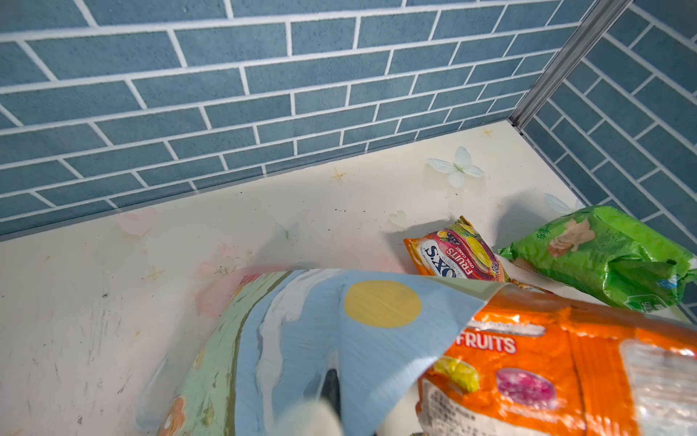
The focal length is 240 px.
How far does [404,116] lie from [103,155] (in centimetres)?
49.2

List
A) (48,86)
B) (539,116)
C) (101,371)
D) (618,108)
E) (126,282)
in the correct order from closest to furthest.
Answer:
(48,86) < (101,371) < (126,282) < (618,108) < (539,116)

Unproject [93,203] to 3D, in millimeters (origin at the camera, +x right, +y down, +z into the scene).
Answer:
(-392, -54, 390)

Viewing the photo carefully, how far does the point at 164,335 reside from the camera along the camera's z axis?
12.62 inches

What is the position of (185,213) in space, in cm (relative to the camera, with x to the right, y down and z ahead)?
(-25.2, -3.9, 40.0)

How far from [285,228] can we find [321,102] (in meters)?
0.20

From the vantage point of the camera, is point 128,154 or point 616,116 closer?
point 128,154

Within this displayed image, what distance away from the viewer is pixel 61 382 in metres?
0.29

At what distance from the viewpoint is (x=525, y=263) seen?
15.52 inches

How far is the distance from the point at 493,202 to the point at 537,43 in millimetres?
291

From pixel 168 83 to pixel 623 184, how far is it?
2.651 ft

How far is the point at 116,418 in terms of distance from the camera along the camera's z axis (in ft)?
0.92

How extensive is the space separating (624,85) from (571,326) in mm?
656

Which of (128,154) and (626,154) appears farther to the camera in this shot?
(626,154)

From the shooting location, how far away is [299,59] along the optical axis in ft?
1.07

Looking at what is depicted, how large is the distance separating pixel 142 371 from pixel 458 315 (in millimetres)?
376

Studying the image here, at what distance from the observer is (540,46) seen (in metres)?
0.47

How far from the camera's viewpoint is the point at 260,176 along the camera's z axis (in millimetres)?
473

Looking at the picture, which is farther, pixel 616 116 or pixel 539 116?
pixel 539 116

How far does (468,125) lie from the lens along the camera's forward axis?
599 mm

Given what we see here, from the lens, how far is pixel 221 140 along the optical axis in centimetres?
38.3

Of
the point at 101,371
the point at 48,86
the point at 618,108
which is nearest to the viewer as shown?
the point at 48,86

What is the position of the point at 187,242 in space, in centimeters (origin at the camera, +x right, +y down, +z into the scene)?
(-23.6, 0.5, 37.9)
